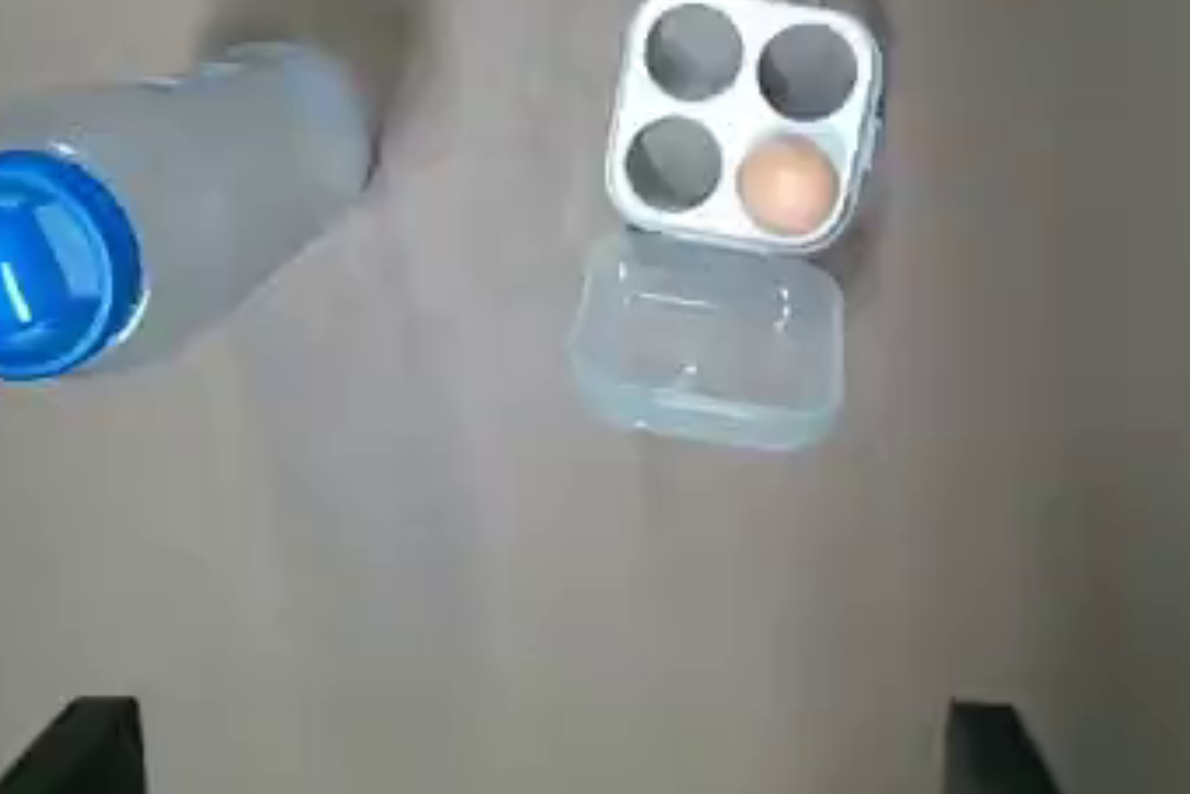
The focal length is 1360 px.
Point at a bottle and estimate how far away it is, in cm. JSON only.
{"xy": [103, 218], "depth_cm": 36.9}
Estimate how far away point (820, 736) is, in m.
0.659
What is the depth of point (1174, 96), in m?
0.578
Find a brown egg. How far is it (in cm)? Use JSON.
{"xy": [785, 183], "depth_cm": 54.8}
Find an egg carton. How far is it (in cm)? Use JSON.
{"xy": [733, 71], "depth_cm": 56.8}
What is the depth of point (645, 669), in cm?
65.5
